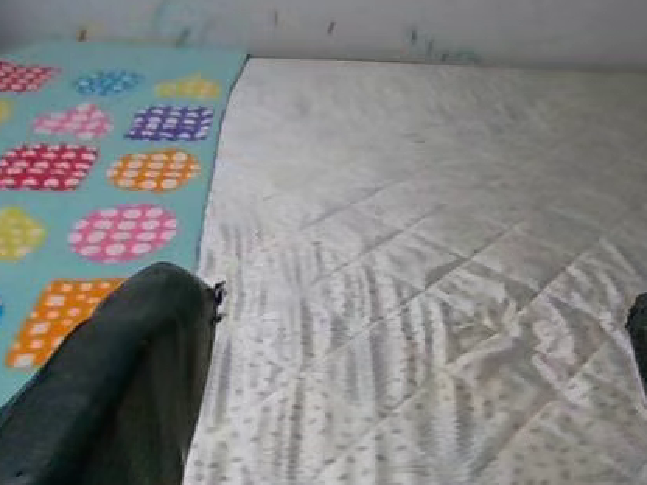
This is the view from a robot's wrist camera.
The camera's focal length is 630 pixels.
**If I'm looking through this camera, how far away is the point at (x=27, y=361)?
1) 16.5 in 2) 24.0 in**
2)

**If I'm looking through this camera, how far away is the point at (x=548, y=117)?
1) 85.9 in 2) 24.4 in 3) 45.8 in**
3)

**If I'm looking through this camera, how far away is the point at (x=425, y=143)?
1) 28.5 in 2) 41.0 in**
2)

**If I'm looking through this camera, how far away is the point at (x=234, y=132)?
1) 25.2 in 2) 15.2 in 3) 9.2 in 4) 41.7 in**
4)

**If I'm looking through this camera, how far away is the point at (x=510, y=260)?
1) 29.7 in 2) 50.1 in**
1)

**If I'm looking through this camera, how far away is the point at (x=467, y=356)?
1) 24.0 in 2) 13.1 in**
1)

